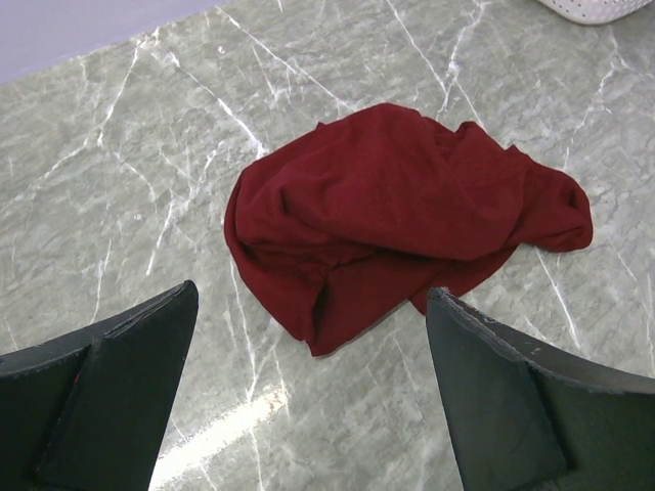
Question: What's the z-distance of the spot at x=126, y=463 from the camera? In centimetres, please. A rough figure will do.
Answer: 10 centimetres

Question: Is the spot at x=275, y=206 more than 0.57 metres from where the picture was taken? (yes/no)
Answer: No

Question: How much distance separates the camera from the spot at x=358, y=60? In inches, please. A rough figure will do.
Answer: 20 inches

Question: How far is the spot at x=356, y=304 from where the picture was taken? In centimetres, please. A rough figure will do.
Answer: 35 centimetres

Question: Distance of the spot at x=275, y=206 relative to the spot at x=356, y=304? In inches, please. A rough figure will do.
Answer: 4 inches

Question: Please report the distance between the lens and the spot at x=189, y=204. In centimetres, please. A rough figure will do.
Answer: 41 centimetres

